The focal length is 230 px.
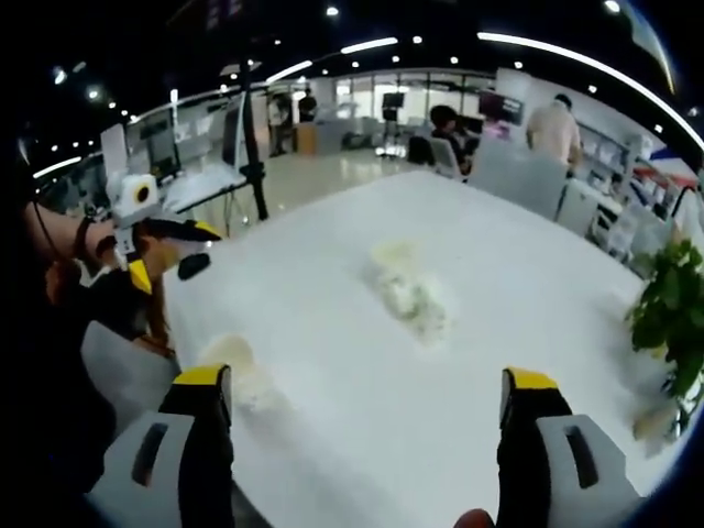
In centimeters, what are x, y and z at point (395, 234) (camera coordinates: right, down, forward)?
(8.1, -8.5, 59.4)

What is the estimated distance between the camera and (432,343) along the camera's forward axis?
0.341 metres

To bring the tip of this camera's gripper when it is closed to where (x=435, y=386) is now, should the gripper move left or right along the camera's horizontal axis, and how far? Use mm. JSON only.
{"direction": "right", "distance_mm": 87}

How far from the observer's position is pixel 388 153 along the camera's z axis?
4906 mm

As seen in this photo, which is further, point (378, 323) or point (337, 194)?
point (337, 194)

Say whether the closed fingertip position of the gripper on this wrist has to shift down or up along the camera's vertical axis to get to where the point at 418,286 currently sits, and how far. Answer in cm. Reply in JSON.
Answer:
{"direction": "up", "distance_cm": 2.6}

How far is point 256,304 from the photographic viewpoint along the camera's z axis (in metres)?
0.401

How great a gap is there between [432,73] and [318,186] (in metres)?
4.310

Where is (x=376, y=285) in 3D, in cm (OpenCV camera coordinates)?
(2.5, 3.4, 44.6)

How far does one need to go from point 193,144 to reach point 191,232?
243.41 inches

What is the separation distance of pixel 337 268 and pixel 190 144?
245.55 inches

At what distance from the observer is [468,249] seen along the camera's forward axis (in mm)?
551

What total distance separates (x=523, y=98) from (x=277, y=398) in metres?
5.291

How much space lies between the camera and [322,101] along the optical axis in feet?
15.927

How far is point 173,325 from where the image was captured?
341 mm

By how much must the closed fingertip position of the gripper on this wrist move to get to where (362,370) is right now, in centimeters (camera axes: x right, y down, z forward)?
(-1.3, 8.9, 17.9)

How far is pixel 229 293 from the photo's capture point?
418 mm

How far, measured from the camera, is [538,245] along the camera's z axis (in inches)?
22.84

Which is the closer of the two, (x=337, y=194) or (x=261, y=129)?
(x=337, y=194)

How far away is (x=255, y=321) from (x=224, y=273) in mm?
182

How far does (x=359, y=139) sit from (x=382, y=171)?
5.965 feet

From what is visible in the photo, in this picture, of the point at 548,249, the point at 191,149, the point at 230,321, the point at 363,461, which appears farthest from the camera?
the point at 191,149

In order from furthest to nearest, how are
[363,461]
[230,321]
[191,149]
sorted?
[191,149] → [230,321] → [363,461]

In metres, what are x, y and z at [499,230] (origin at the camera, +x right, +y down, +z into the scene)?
(0.429, -0.118, 0.642)

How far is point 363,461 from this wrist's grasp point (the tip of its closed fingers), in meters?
0.188

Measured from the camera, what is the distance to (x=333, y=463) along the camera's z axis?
0.200 m

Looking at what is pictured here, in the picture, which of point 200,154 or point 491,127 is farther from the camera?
point 200,154
